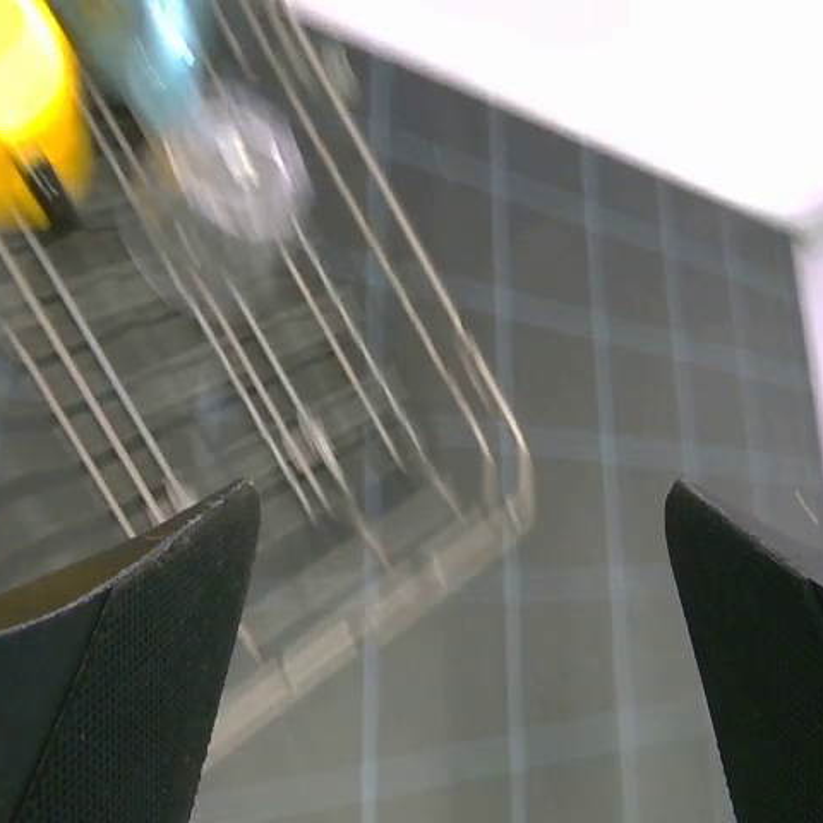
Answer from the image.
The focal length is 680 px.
Laterally, the light blue mug at pixel (141, 47) lies away from the gripper tips by 6.4 inches to the left.
For the fingers to line up with the yellow mug at pixel (7, 141), the hand should shift 7.6 inches to the left.
The forward distance from the fingertips along the approach axis to the light blue mug at pixel (141, 47) is 10.8 inches.
Along where the gripper points, the separation between its tips and the yellow mug at pixel (7, 141) is 7.4 inches.
